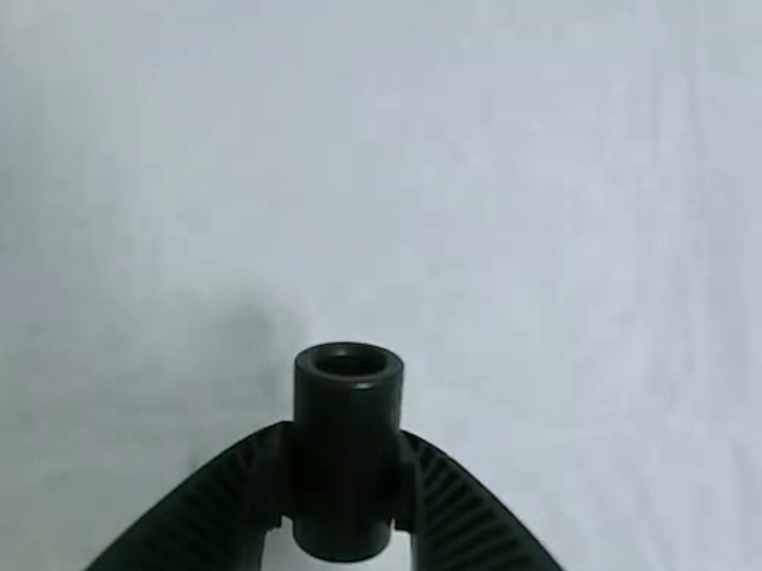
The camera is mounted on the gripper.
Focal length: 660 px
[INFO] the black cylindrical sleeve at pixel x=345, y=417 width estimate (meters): 0.022
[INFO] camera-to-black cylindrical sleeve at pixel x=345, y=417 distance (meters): 0.117
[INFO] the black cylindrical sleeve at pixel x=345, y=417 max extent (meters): 0.043
